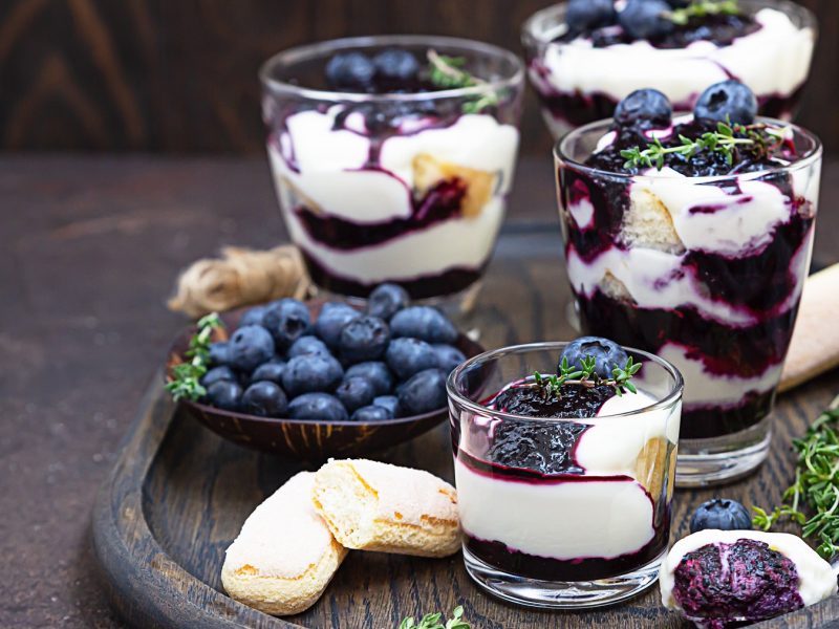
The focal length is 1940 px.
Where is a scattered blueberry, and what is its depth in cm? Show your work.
Location: (596, 351)
Opposite edges: (563, 349), (628, 359)
Size in pixels = √((628 − 563)² + (359 − 349)²) = 66 px
Real size ≈ 1.9 cm
Distance = focal length × real size / size in pixels = 1940 × 1.9 / 66 = 55.8 cm
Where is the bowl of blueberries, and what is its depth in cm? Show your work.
Location: (324, 375)
Opposite edges: (167, 378), (481, 350)
Size in pixels = √((481 − 167)² + (378 − 350)²) = 315 px
Real size ≈ 10.3 cm
Distance = focal length × real size / size in pixels = 1940 × 10.3 / 315 = 63.4 cm
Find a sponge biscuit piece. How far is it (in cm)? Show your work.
Location: (387, 508)
Opposite edges: (315, 486), (459, 528)
Size in pixels = √((459 − 315)² + (528 − 486)²) = 150 px
Real size ≈ 4.4 cm
Distance = focal length × real size / size in pixels = 1940 × 4.4 / 150 = 56.9 cm
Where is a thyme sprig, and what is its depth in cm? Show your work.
Location: (711, 143)
Opposite edges: (621, 155), (784, 134)
Size in pixels = √((784 − 621)² + (155 − 134)²) = 164 px
Real size ≈ 5.0 cm
Distance = focal length × real size / size in pixels = 1940 × 5.0 / 164 = 59.1 cm
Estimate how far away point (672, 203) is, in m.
0.58
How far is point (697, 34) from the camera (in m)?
0.71
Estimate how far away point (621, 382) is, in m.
0.55
